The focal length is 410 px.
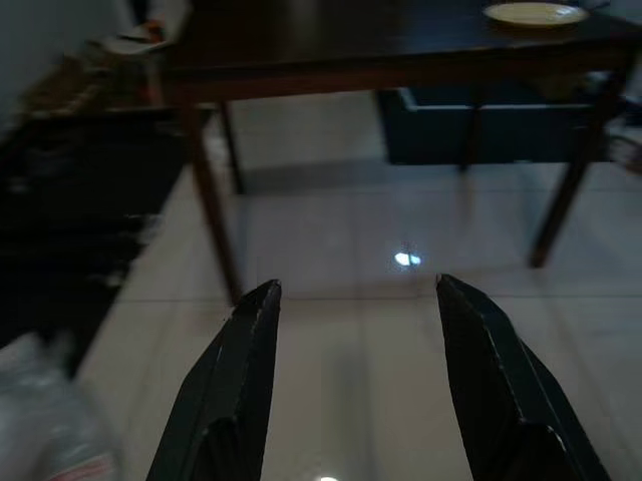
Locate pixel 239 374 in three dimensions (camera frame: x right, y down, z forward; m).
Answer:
(-0.016, 0.026, 0.078)

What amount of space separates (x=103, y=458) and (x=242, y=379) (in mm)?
912

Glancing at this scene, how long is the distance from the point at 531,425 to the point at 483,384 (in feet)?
0.046

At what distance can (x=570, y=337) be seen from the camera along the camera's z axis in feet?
3.285

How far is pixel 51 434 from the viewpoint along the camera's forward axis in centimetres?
77.6

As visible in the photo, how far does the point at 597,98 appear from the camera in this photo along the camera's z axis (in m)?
0.892

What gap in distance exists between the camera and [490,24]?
854 mm

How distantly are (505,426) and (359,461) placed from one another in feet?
2.824

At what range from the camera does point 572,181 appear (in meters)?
1.001

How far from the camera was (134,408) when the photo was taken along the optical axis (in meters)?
0.909

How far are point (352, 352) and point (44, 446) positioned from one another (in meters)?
0.636

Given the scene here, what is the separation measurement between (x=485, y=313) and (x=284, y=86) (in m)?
0.755

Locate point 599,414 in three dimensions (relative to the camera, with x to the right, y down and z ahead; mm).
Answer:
(585, 370, 871)

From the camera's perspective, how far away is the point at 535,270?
3.855 feet

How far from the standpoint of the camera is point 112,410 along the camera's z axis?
0.907 metres

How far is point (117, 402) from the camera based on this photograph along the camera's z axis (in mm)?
920

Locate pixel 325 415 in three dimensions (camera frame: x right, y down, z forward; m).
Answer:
(0.003, 0.379, 0.888)

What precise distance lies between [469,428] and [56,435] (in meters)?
0.953

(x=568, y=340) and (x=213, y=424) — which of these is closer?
(x=213, y=424)

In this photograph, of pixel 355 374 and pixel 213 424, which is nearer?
pixel 213 424

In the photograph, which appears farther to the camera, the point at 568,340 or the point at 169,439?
the point at 568,340
